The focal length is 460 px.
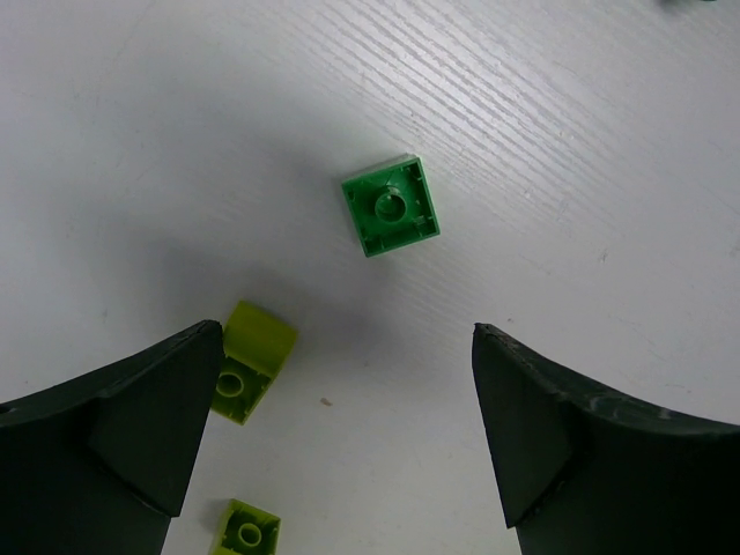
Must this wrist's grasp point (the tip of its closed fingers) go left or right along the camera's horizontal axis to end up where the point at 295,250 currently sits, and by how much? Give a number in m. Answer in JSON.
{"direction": "left", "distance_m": 0.025}

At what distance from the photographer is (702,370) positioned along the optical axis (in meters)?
0.23

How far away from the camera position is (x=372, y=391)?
233 millimetres

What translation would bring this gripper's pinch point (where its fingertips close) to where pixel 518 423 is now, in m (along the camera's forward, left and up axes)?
(-0.044, -0.042, -0.016)

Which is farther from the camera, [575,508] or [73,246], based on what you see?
[73,246]

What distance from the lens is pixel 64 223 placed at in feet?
0.65

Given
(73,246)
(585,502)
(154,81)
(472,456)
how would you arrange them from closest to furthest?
(585,502) < (154,81) < (73,246) < (472,456)

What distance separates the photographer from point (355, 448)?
0.806 feet

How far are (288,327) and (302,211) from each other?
0.06 meters

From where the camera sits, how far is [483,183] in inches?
7.79

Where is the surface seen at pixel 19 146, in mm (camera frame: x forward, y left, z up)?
(187, 143, 57)

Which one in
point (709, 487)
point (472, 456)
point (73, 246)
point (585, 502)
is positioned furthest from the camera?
point (472, 456)

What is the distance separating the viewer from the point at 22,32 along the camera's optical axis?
0.17 metres

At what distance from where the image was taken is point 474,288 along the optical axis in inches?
8.46

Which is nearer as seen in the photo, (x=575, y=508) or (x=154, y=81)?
(x=575, y=508)

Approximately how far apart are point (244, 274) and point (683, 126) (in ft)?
0.66

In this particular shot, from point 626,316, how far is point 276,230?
174 mm

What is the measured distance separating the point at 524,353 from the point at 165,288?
0.17 m

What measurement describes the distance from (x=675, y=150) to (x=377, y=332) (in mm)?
155

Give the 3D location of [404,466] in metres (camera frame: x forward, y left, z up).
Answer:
(0.251, -0.024, -0.102)

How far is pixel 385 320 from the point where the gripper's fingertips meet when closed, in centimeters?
7.2

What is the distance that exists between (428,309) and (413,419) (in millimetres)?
64

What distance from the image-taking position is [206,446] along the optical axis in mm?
243

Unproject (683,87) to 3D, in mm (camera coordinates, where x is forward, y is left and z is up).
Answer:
(186, -134, 81)

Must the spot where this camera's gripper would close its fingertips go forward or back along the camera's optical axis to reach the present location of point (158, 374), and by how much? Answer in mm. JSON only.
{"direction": "back", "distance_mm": 44}

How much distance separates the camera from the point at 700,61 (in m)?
0.18

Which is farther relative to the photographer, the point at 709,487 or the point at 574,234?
the point at 574,234
